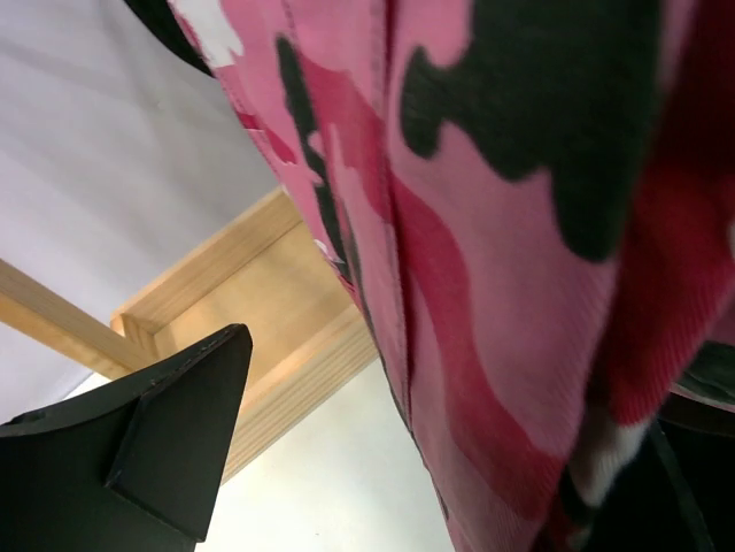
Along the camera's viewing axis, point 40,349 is 501 mm out.
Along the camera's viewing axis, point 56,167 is 438 mm out.
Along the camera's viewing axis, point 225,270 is 512 mm out.
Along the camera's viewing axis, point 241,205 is 562 mm out.
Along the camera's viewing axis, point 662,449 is 67 mm out.
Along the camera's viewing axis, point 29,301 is 310 mm out.
